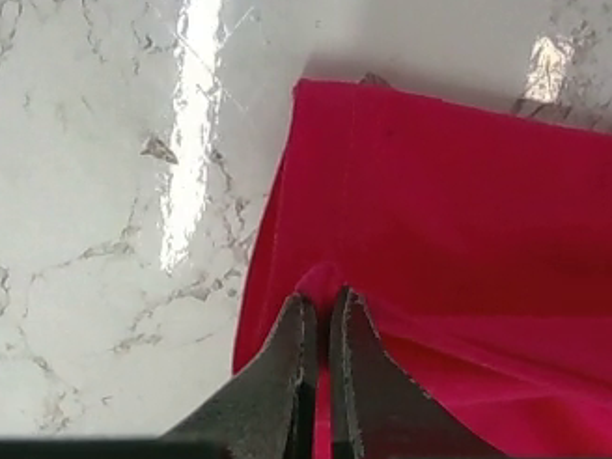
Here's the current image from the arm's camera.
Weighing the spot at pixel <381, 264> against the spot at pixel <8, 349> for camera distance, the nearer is the spot at pixel <381, 264>.
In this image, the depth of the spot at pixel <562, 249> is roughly 8.0 inches.
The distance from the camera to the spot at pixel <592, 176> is 7.8 inches.
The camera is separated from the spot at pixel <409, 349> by 7.8 inches.
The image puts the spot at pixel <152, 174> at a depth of 8.4 inches.
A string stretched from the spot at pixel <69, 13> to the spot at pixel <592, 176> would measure 5.8 inches.
